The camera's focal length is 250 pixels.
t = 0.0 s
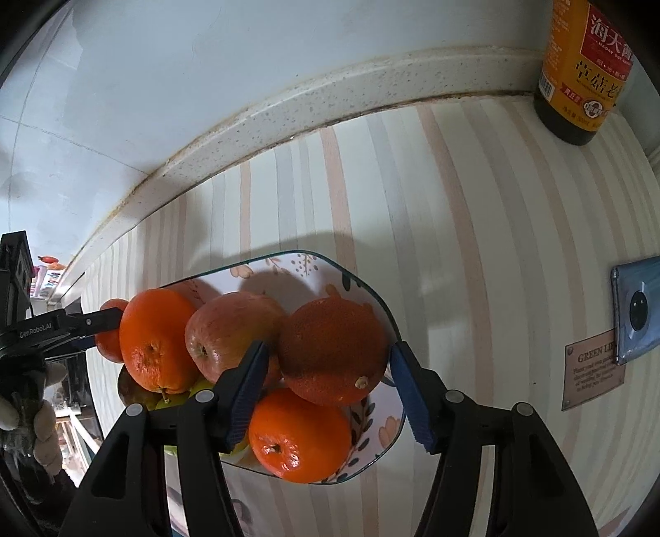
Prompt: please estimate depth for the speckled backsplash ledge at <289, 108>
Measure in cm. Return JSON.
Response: {"result_cm": 16.6}

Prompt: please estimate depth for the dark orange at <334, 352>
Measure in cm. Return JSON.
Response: {"result_cm": 9.8}

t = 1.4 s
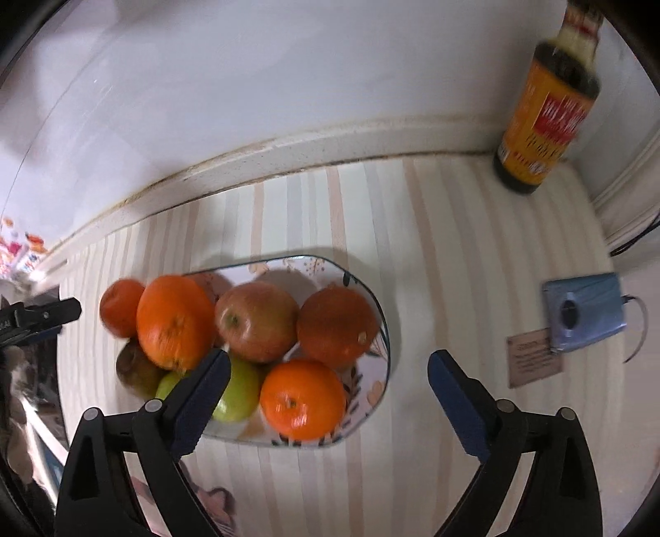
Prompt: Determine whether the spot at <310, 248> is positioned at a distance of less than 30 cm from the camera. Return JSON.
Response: {"result": true}

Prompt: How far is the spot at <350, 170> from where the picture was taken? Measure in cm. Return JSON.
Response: {"result_cm": 25.4}

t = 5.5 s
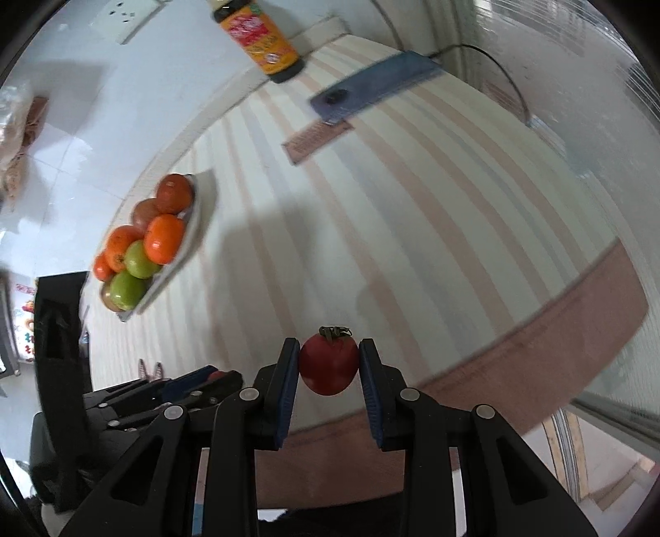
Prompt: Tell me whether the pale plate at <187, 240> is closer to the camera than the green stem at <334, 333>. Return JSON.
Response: {"result": false}

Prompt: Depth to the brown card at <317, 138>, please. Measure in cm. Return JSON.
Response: {"result_cm": 24.2}

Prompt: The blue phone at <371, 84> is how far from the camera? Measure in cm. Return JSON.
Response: {"result_cm": 22.5}

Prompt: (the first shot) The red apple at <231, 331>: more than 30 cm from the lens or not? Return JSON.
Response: {"result": false}

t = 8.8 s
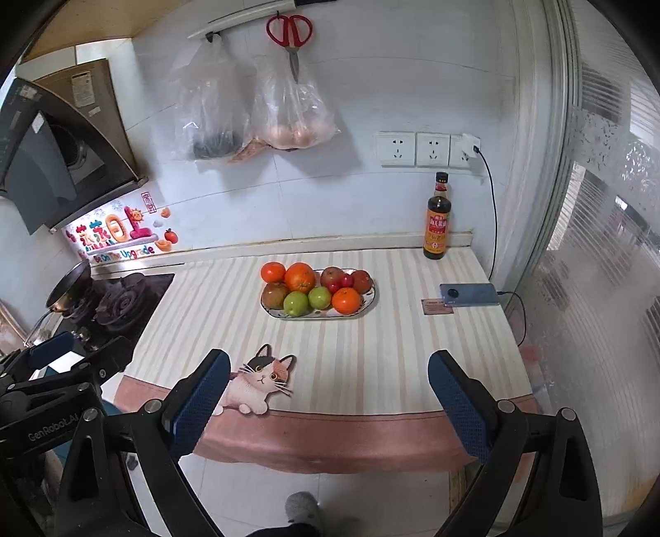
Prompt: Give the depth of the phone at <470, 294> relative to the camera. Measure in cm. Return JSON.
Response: {"result_cm": 56.2}

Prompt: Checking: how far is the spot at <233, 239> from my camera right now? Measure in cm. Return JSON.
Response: {"result_cm": 76.4}

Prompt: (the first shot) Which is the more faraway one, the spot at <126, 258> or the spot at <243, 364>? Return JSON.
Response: {"result": "spot at <126, 258>"}

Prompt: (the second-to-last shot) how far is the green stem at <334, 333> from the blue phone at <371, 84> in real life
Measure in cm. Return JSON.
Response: {"result_cm": 27.5}

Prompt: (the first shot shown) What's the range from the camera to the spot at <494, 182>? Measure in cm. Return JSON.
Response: {"result_cm": 13.8}

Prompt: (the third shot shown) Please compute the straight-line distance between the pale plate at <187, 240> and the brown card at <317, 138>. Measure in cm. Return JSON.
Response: {"result_cm": 18.9}

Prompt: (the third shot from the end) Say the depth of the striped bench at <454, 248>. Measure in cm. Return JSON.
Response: {"result_cm": 21.5}

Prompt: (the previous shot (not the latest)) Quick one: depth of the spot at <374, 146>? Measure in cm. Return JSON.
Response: {"result_cm": 20.9}

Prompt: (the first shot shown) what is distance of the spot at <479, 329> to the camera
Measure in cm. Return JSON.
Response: {"result_cm": 13.4}

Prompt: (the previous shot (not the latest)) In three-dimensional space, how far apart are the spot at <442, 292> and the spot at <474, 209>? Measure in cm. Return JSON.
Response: {"result_cm": 6.8}

